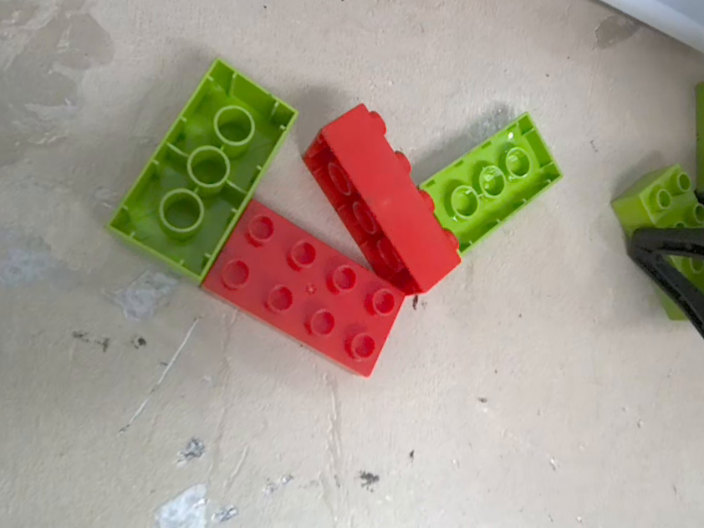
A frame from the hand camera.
Question: If the arm drove the camera straight at either of the lime green lego at pixel (661, 203) or the lime green studded plastic brick at pixel (193, 189) at the same speed, which would leave more time to stop before impact?
Answer: the lime green lego

Question: If the lime green lego at pixel (661, 203) and the lime green studded plastic brick at pixel (193, 189) were lined up directly in front of the lens without changing how far each is from it, which would be at least partly hidden, the lime green studded plastic brick at pixel (193, 189) or the lime green lego at pixel (661, 203)?
Answer: the lime green lego

Question: If something is placed just right of the lime green lego at pixel (661, 203) in the picture, is it on the side of the lime green lego at pixel (661, 203) that faces the lime green studded plastic brick at pixel (193, 189)?
Answer: no

Question: Which way would a fan aimed from the lime green lego at pixel (661, 203) at the lime green studded plastic brick at pixel (193, 189) push the air, right or left as seen by the camera?
Answer: left

